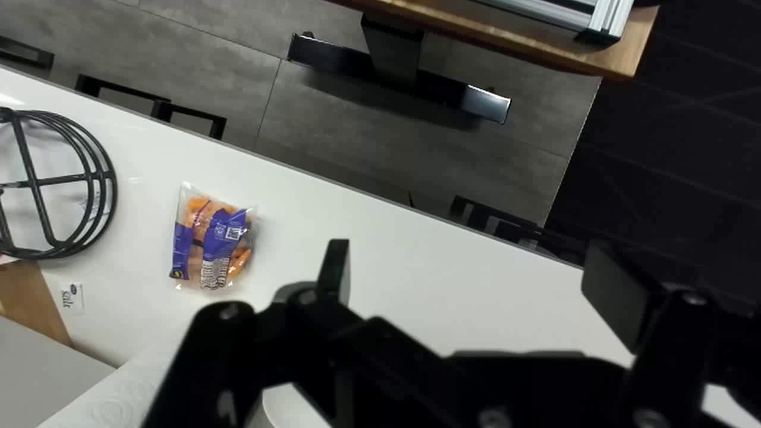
| depth reading for the snack bag | 45.7 cm |
| the snack bag width, estimated | 8.2 cm |
